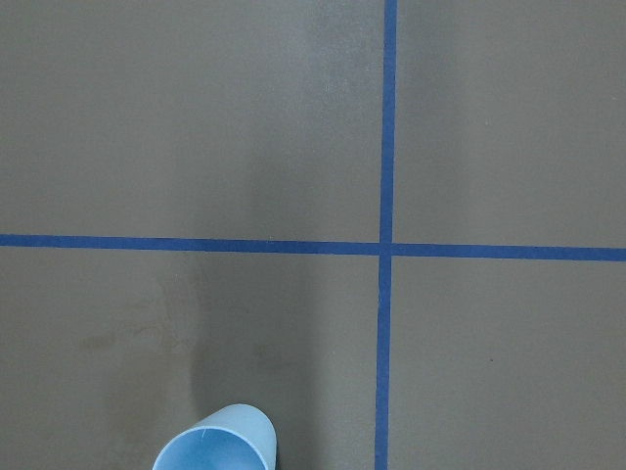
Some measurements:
Query: how far away is the cup at pixel (217, 442) from the camera in this shot
Result: about 345 mm
Query: What distance separates point (518, 317) from the camera?
Result: about 347 mm
Query: Point (164, 323) — depth?
Result: about 366 mm
